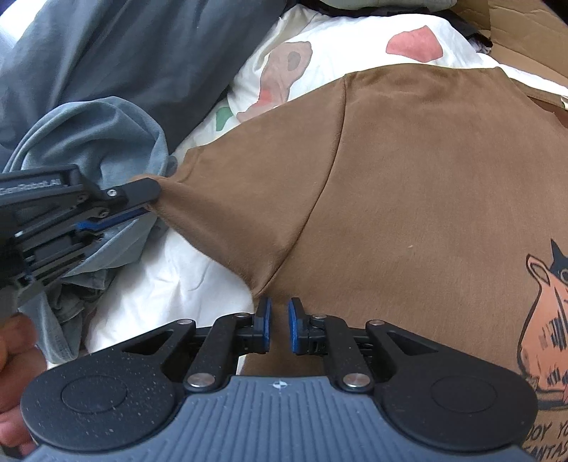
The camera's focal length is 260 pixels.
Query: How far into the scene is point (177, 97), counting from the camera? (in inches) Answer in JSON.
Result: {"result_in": 12.7}
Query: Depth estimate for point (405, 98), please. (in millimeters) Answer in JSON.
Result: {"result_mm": 198}
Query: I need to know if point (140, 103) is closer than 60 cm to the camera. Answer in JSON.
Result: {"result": true}
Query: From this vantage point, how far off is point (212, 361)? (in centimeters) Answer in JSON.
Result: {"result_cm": 6.3}
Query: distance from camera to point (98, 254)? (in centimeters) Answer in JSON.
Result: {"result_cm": 22.6}
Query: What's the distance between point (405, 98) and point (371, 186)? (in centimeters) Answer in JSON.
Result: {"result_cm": 10.6}
